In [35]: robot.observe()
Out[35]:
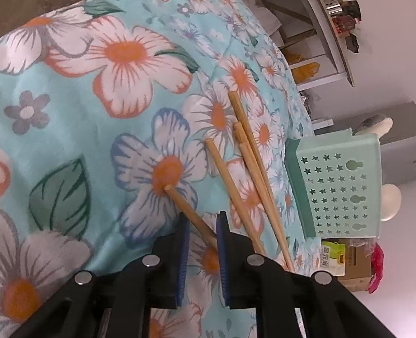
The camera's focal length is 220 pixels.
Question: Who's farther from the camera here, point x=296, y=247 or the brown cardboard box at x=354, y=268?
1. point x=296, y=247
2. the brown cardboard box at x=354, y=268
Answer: 2. the brown cardboard box at x=354, y=268

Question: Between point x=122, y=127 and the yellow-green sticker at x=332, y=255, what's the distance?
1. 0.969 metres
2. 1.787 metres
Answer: 2. 1.787 metres

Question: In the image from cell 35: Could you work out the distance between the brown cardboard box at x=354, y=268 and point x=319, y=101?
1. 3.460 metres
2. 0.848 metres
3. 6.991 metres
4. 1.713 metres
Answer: 4. 1.713 metres

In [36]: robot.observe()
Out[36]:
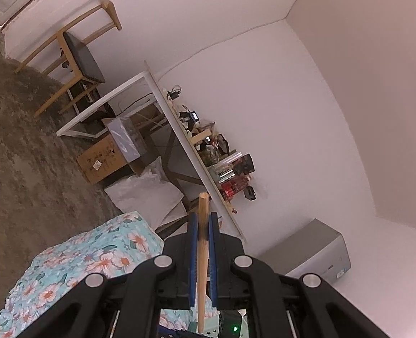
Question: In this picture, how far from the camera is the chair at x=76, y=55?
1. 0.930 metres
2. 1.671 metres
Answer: 1. 0.930 metres

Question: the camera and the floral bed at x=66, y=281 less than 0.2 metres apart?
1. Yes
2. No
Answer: 2. No

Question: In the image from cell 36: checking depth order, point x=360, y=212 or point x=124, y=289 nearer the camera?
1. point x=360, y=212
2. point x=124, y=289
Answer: 2. point x=124, y=289

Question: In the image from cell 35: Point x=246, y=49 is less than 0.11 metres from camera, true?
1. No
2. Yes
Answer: 1. No

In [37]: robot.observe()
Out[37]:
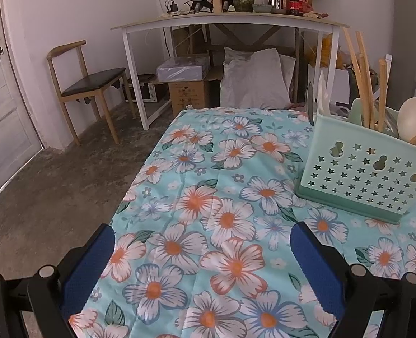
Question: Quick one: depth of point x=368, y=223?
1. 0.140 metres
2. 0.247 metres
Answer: 2. 0.247 metres

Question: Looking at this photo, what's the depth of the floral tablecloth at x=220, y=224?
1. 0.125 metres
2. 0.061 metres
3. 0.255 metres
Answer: 3. 0.255 metres

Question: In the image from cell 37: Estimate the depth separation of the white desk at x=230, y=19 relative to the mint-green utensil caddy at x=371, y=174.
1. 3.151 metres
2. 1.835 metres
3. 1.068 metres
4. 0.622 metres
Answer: 4. 0.622 metres

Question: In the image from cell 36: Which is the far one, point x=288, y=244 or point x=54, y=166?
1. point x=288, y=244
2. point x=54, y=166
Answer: 1. point x=288, y=244

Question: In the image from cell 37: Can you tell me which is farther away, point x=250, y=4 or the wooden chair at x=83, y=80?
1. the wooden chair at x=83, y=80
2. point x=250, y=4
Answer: 1. the wooden chair at x=83, y=80

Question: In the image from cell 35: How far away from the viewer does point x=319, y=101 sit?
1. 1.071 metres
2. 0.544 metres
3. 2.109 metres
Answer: 3. 2.109 metres

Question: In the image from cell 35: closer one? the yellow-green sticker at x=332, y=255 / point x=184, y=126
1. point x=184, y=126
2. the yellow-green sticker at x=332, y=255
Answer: 1. point x=184, y=126

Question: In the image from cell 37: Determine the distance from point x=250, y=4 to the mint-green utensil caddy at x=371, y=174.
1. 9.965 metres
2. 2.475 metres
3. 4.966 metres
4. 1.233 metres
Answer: 4. 1.233 metres

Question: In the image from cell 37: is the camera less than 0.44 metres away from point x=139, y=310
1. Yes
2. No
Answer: 1. Yes

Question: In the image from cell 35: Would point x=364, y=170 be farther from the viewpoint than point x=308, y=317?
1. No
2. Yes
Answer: 2. Yes

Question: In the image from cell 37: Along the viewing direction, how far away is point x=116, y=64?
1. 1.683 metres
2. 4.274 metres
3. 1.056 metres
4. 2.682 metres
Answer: 1. 1.683 metres

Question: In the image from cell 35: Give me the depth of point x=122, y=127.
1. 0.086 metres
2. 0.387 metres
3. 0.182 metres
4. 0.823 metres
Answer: 1. 0.086 metres

